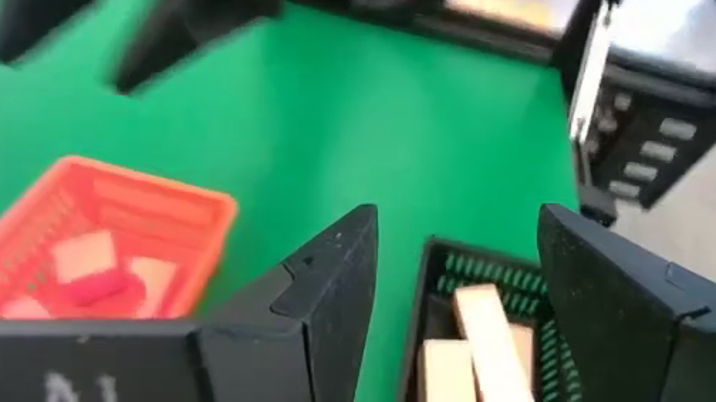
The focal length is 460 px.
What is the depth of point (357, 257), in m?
0.080
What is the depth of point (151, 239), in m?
0.316
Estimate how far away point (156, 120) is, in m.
0.396
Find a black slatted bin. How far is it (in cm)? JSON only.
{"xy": [458, 264], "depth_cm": 31.2}
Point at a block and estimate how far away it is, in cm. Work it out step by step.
Pixel: (479, 316)
Edge pixels: (472, 352), (513, 339)
Size in the image = sqrt((513 - 472)^2 + (352 - 339)^2) = 43 px
True size ≈ 2.8 cm
Depth = focal length * true size / size in the image = 460 * 2.8 / 43 = 30.0 cm
